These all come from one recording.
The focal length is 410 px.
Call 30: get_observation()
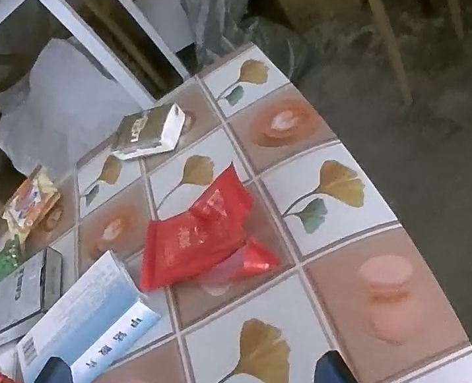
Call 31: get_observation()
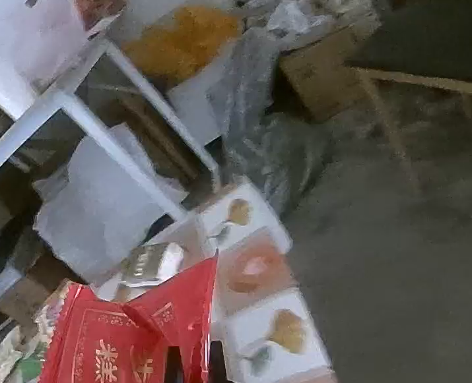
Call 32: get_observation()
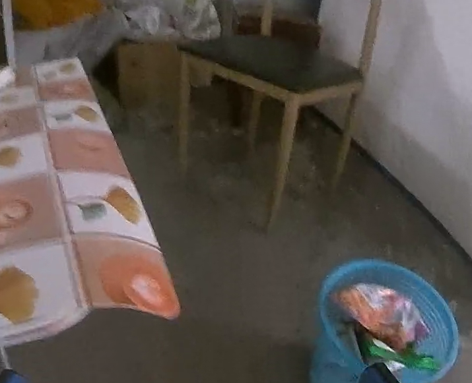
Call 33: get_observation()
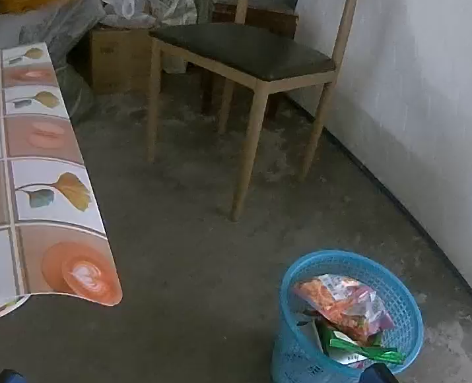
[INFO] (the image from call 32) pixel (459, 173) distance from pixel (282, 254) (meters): 0.624
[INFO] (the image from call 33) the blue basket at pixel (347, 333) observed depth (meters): 0.534
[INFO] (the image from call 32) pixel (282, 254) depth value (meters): 1.002
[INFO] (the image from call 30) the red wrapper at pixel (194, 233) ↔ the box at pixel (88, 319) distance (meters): 0.106
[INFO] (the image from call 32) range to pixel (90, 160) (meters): 0.373
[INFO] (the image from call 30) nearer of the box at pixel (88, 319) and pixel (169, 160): box at pixel (88, 319)
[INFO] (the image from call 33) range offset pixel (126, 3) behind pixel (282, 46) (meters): 0.437
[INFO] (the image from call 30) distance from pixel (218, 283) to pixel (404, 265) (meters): 0.133
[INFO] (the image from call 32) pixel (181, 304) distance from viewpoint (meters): 0.829
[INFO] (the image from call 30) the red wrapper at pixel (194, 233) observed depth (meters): 0.311
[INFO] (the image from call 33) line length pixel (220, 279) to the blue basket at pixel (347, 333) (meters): 0.406
